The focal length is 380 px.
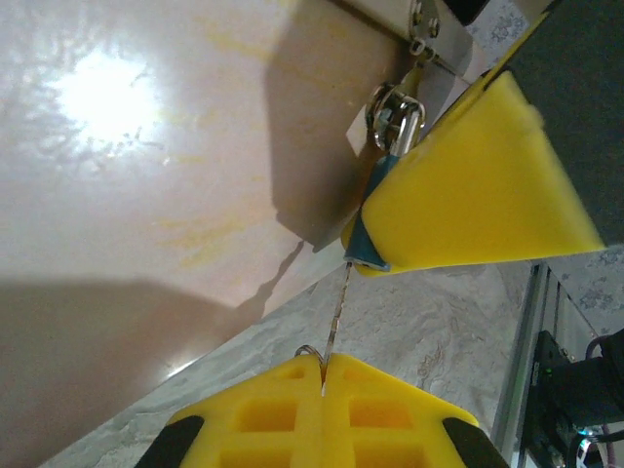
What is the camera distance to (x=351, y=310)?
0.938 feet

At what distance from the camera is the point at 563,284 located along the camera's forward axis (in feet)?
2.22

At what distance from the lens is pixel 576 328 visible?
2.016ft

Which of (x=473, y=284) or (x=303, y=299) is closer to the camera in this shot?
(x=303, y=299)

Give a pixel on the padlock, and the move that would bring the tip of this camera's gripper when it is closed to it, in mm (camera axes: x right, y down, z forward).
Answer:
(367, 246), offset (10, -32, -3)

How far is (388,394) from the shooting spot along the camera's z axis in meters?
0.07

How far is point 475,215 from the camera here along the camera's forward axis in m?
0.07

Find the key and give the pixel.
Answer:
[337, 312]

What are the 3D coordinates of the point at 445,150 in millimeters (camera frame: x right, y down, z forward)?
(25, -16, 74)

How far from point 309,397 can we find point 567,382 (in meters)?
0.44

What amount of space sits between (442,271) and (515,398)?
0.14 metres

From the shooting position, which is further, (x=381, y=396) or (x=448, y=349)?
(x=448, y=349)

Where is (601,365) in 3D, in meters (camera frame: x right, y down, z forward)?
(0.289, 0.133, 0.384)

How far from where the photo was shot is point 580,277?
65.8cm

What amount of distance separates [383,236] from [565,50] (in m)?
0.05

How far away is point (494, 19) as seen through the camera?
1.995ft

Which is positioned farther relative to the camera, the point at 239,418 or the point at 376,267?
the point at 376,267

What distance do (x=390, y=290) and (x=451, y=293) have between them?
104 millimetres

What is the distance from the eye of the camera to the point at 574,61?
69 millimetres
